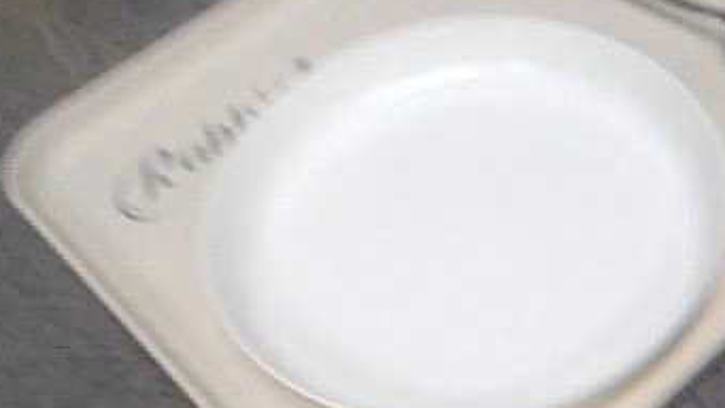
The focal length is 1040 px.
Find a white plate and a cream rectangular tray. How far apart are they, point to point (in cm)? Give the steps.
White plate: pixel (477, 222), depth ≈ 37.6 cm
Cream rectangular tray: pixel (103, 171), depth ≈ 42.1 cm
Difference in the image plane ≈ 15.4 cm
Depth difference = 42.1 - 37.6 = 4.5 cm
Total distance = sqrt(difference in the image plane^2 + depth difference^2) = sqrt(15.4^2 + 4.5^2) = 16.0 cm
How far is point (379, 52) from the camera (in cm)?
41.5
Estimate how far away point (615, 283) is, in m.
0.35
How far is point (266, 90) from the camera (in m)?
0.44
